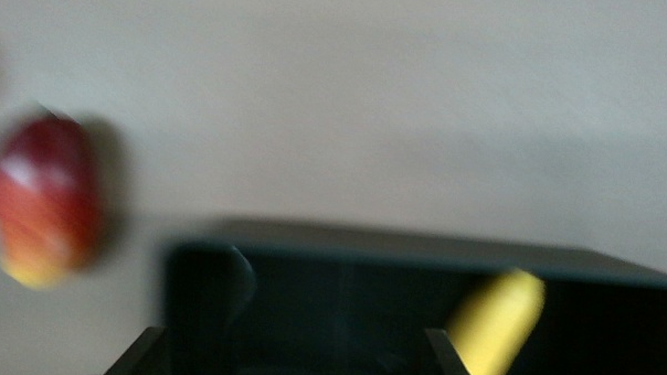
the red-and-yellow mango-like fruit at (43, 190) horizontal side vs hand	Left
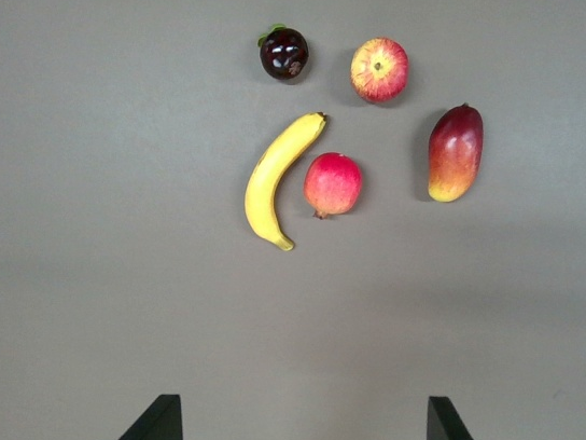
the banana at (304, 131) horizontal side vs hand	Left
